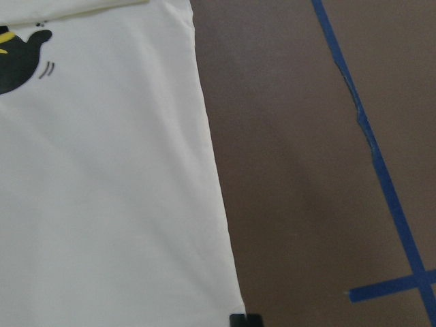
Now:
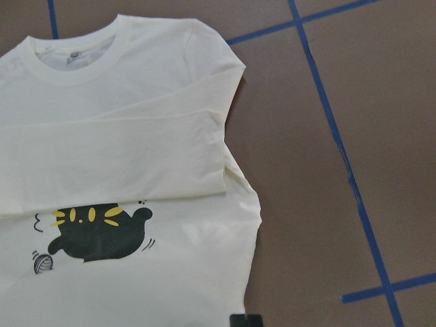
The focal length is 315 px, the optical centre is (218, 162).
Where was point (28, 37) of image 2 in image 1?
out of view
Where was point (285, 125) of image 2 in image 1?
[267, 44]
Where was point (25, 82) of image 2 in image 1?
out of view
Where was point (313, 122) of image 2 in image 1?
[306, 40]
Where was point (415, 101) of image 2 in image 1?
out of view
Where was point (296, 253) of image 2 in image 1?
[277, 223]
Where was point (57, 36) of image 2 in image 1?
out of view
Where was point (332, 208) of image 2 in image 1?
[333, 158]
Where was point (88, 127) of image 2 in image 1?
out of view
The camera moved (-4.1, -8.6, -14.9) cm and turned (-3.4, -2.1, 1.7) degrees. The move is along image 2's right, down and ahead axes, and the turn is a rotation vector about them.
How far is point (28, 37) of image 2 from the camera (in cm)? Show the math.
In image 1: out of view, so can't triangulate
Estimated depth: about 54.5 cm
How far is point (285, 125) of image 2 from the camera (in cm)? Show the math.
In image 1: (267, 44)
Lens distortion: small
With the camera's turn undone = (267, 44) rotated by (3.4, 2.1, -1.7) degrees = (276, 20)
Shift in y = 20 - 125 = -105 px
Pixels from centre = 20 - 162 = -142 px
Depth = (focal length * move down - pixels from centre * move ahead) / shift = (315 * (-8.6) - (-142) * (-14.9)) / (-105) = (-2709 - 2115.8) / (-105) = -4824.8 / (-105) = 46.0 cm
